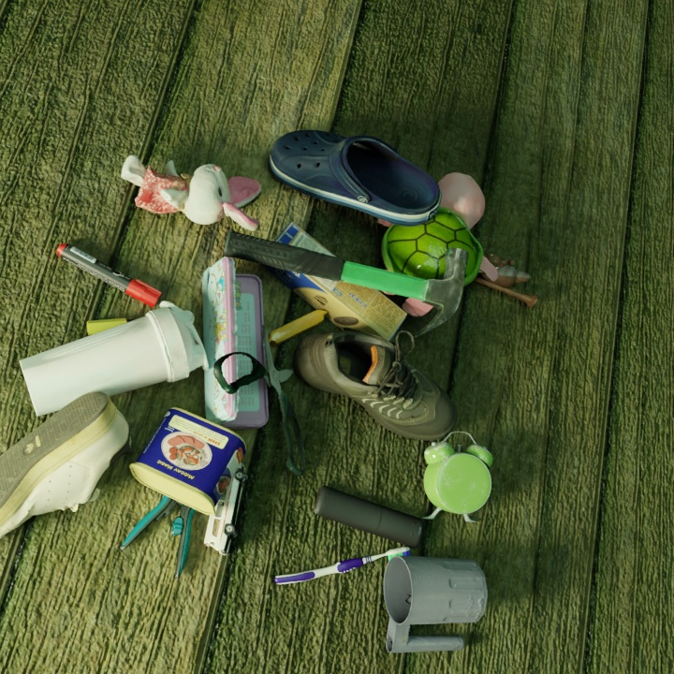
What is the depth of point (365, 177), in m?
1.145
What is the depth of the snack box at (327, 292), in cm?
118.0
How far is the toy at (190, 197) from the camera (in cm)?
115.5
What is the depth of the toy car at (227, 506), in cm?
107.1
